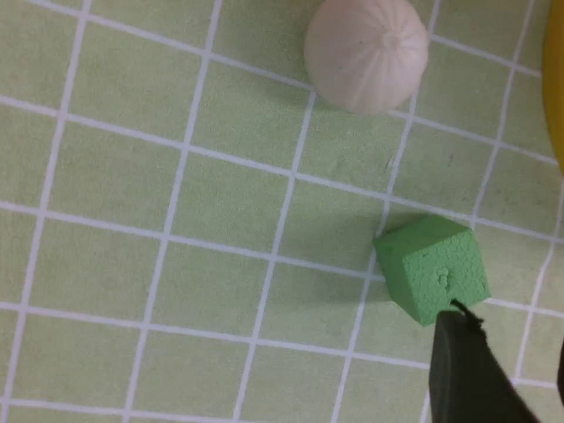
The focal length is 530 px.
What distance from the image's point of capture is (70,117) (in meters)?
0.217

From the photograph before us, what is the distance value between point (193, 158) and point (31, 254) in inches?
2.93

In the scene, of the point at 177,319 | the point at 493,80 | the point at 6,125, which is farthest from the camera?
the point at 493,80

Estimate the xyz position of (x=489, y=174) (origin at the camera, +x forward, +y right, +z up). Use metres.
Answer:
(0.259, 0.103, 0.018)

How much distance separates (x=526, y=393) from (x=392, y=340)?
0.283ft

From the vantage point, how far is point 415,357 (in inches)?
10.27

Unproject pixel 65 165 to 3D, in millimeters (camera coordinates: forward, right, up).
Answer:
(218, -86, 18)

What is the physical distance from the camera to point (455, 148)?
25.4cm

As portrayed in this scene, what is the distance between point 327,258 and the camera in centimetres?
24.5

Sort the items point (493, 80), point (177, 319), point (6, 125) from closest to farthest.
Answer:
point (6, 125) → point (177, 319) → point (493, 80)

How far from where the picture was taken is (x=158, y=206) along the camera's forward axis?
0.746 feet

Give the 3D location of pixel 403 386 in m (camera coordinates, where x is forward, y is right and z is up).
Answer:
(0.261, 0.061, -0.087)

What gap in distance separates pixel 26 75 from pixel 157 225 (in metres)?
0.076

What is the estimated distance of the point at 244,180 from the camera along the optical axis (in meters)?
0.234

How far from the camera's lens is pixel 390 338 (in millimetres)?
257

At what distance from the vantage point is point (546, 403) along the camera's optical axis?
281mm

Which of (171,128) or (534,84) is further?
(534,84)

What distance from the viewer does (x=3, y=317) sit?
0.720ft

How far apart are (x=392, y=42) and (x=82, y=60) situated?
0.399ft

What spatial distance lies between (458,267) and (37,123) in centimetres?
18.0

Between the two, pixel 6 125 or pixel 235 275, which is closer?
pixel 6 125

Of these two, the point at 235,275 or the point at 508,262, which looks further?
the point at 508,262

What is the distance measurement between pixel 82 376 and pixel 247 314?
72 millimetres
